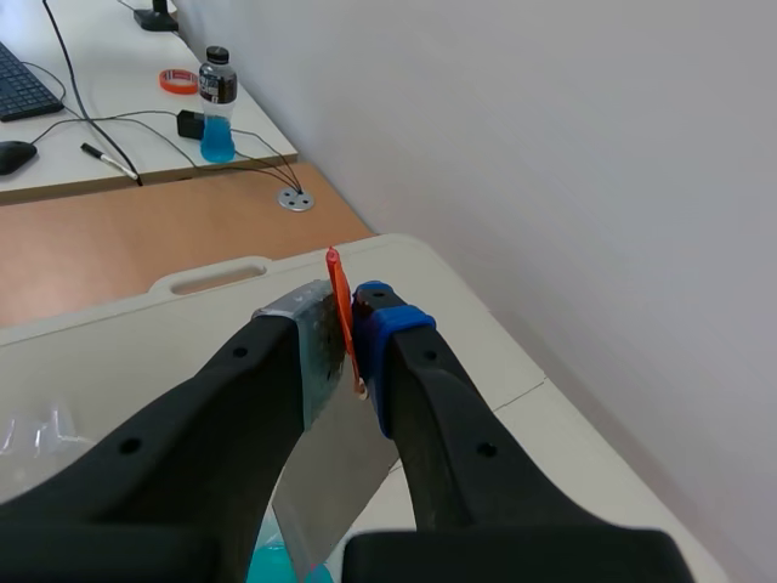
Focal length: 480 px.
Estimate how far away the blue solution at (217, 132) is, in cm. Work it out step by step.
Actual size ≈ 8.8 cm
Endpoints: (217, 117), (217, 162)
Size in the image = 162 - 117 = 45 px
Distance = focal length × actual size / size in the image = 480 × 8.8 / 45 = 93.9 cm
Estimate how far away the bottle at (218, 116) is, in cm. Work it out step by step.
Actual size ≈ 21.9 cm
Endpoints: (218, 46), (218, 162)
Size in the image = 162 - 46 = 116 px
Distance = focal length × actual size / size in the image = 480 × 21.9 / 116 = 90.6 cm
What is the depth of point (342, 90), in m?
0.910
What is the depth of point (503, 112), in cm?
64.4
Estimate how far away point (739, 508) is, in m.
0.530
